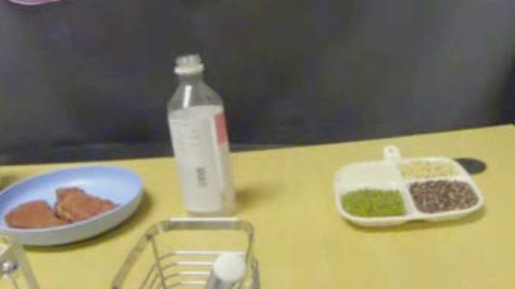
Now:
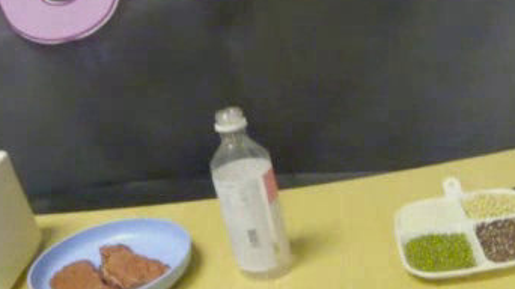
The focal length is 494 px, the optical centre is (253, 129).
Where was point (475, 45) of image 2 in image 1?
[424, 32]
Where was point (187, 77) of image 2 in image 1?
[152, 43]
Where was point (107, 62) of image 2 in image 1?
[79, 25]
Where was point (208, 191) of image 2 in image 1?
[163, 148]
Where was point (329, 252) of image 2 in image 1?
[271, 201]
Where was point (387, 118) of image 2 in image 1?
[336, 94]
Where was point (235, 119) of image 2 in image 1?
[194, 64]
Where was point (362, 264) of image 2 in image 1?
[301, 212]
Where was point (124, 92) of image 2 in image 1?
[91, 54]
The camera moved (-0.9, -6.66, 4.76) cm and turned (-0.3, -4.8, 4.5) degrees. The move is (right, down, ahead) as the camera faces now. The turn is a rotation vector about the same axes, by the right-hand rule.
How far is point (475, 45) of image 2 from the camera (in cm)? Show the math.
Same point in image 1: (424, 32)
Lens distortion: too large to triangulate
Estimated depth ≈ 72.1 cm
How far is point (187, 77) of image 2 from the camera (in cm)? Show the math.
Same point in image 1: (152, 43)
Lens distortion: too large to triangulate
Estimated depth ≈ 81.3 cm
